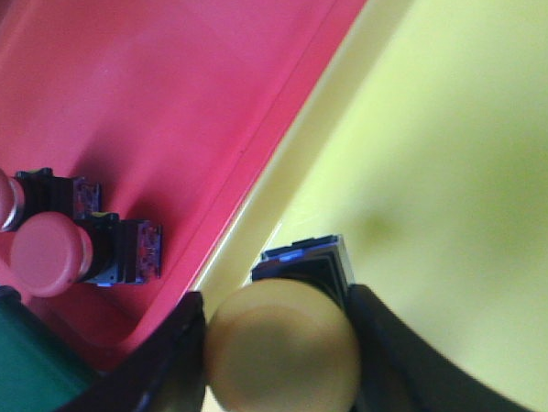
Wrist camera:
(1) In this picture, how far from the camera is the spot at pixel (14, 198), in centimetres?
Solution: 22.0cm.
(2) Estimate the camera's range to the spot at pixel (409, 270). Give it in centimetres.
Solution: 23.2cm.
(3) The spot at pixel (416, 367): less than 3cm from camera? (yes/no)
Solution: No.
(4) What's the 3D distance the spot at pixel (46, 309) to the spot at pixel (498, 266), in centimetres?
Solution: 23.7cm.
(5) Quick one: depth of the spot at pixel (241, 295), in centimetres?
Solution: 9.9cm.
